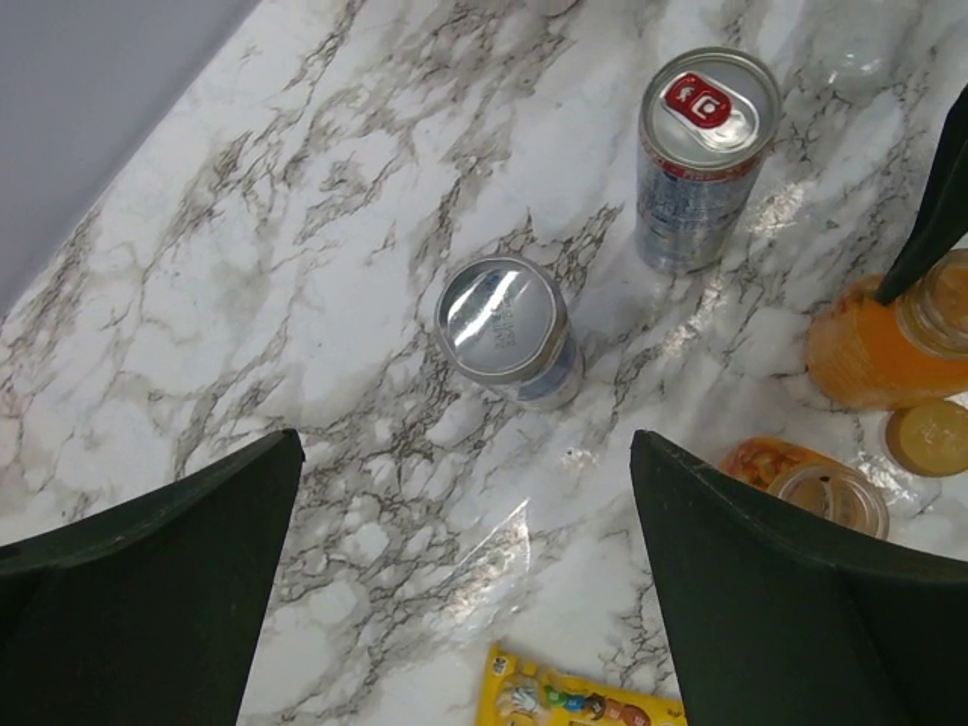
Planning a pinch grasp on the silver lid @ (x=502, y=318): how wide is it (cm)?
~5 cm.
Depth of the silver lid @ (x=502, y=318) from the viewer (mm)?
~226 mm.
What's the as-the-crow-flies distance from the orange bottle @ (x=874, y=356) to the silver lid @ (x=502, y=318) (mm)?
~161 mm.
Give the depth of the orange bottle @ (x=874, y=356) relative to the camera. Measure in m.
~0.25 m.
